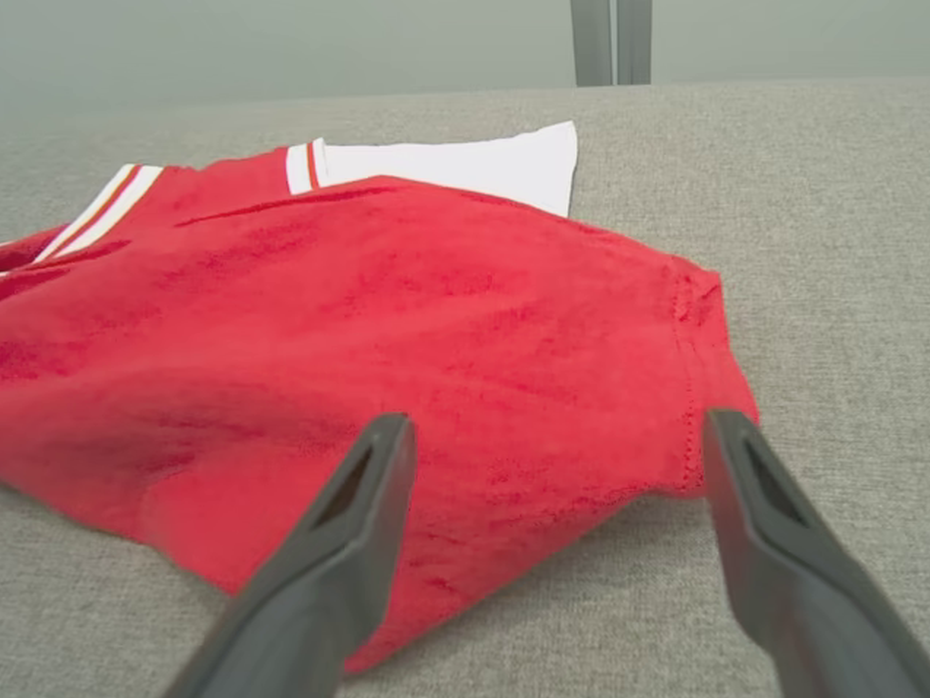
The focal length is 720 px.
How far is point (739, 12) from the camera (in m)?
0.655
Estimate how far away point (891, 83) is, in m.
0.392
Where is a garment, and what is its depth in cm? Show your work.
Location: (145, 359)
Edge pixels: (199, 573), (376, 177)
Apparent span = sqrt((376 - 199)**2 + (573 - 177)**2) = 434 px
Real span ~ 12.3 cm
Depth = focal length * real span / apparent span = 720 * 12.3 / 434 = 20.4 cm
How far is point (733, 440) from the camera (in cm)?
9.7
